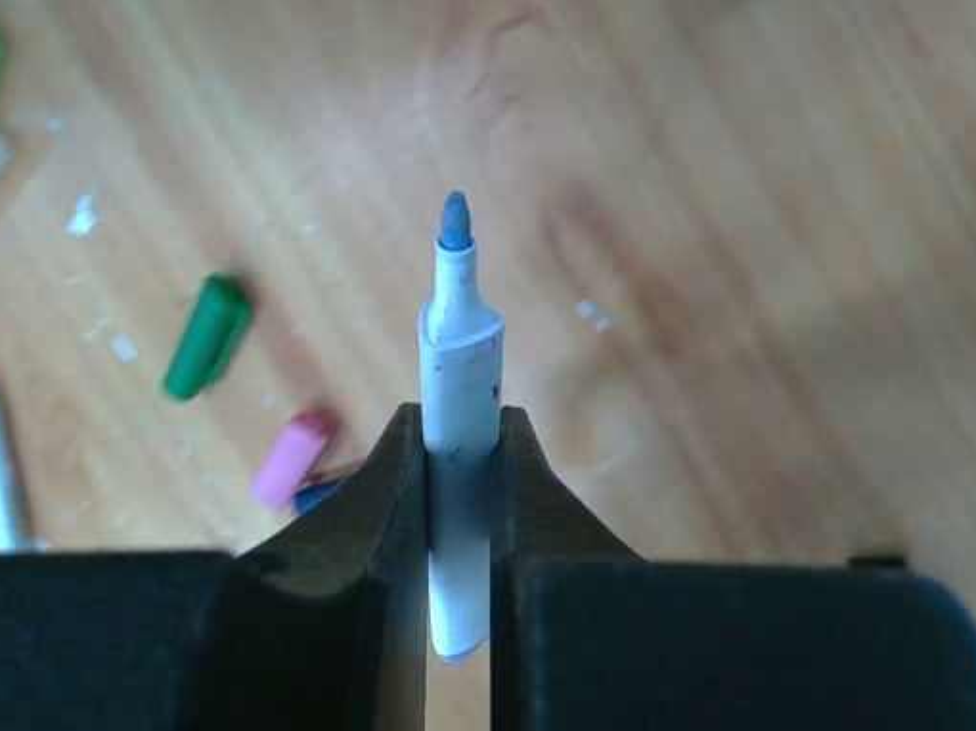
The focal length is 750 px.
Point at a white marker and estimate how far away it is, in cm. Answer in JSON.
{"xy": [460, 328], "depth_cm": 10.7}
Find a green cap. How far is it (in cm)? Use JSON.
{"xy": [222, 312], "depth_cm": 21.0}
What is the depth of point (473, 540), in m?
0.131
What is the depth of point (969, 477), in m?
0.167
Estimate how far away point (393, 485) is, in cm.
10.1
